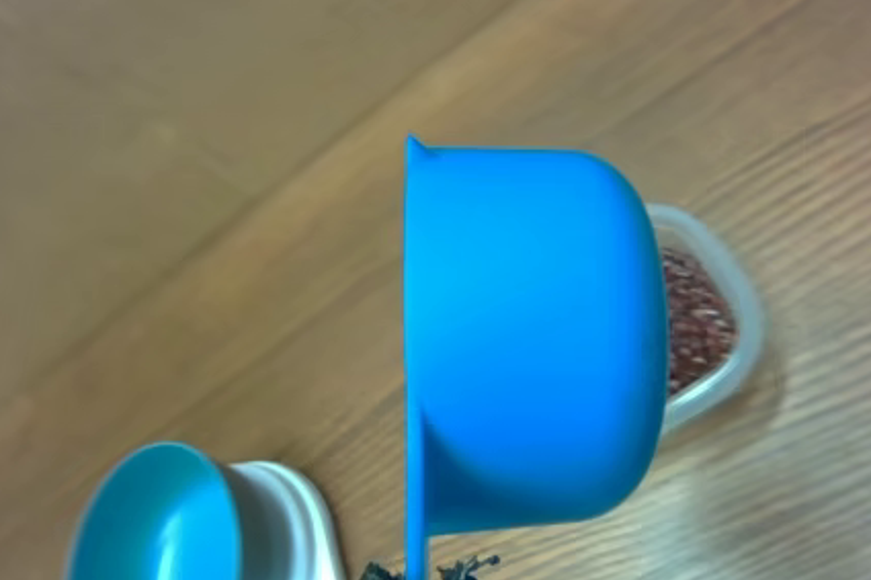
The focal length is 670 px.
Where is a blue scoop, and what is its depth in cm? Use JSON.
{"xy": [533, 271], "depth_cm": 9.3}
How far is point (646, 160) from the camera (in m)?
0.438
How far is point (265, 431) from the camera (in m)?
0.544
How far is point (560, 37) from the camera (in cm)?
50.3
